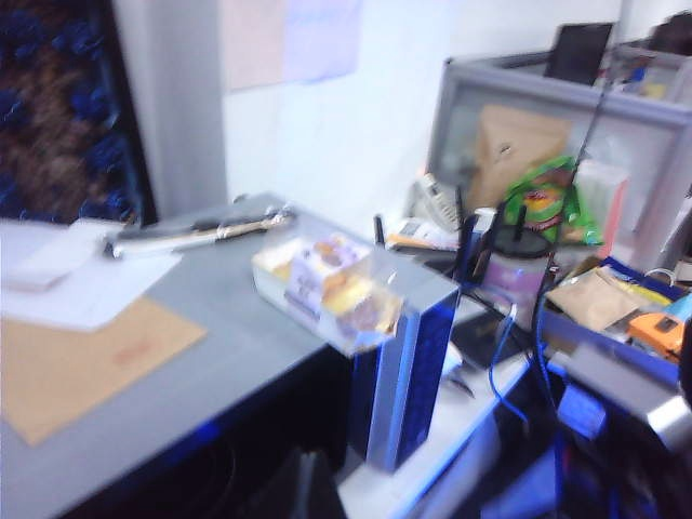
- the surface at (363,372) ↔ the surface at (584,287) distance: 0.531 m
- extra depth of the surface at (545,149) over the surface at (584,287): 0.185 m
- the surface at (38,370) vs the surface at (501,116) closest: the surface at (38,370)
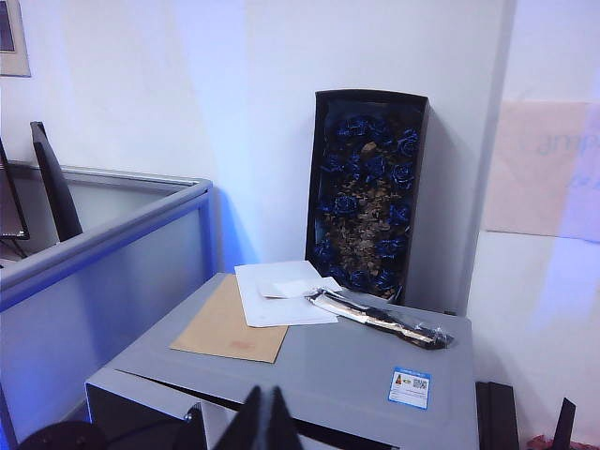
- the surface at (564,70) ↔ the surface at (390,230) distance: 0.391 m
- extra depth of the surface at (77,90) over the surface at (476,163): 0.224 m
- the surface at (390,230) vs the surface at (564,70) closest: the surface at (564,70)
